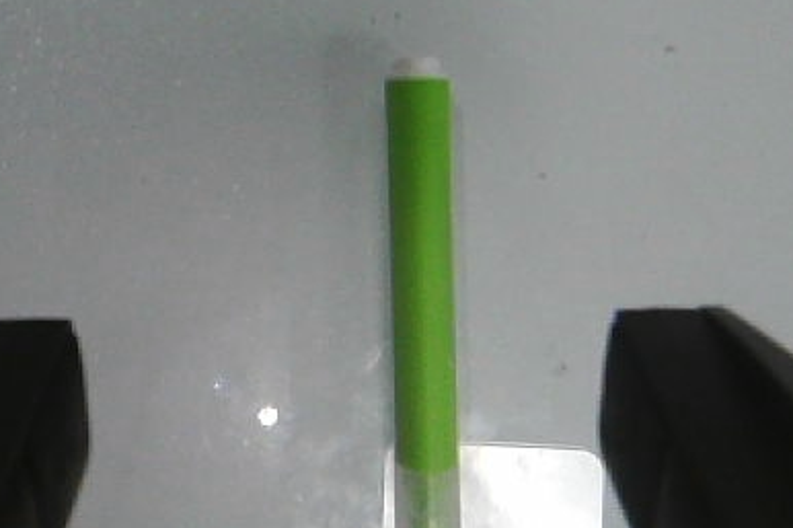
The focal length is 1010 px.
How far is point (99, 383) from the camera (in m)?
0.25
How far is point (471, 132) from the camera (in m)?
0.26
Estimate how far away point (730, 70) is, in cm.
25.6
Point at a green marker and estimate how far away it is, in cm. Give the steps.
Pixel: (426, 467)
Edges: (395, 343), (454, 342)
Apparent size = √((454 - 395)² + (343 - 342)²) = 59 px
Real size ≈ 1.4 cm
Depth = focal length · real size / apparent size = 1010 · 1.4 / 59 = 24.0 cm
